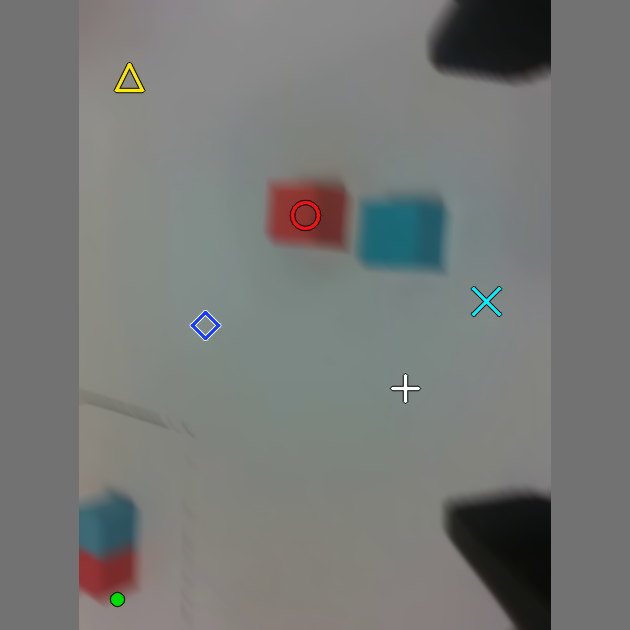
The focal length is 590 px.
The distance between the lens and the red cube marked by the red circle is 38.6 centimeters.
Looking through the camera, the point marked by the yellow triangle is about 57.6 centimeters away.
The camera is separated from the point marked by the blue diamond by 51.4 centimeters.
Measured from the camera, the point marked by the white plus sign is 38.7 centimeters away.
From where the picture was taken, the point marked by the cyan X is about 35.0 centimeters away.
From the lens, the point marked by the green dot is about 61.0 centimeters away.
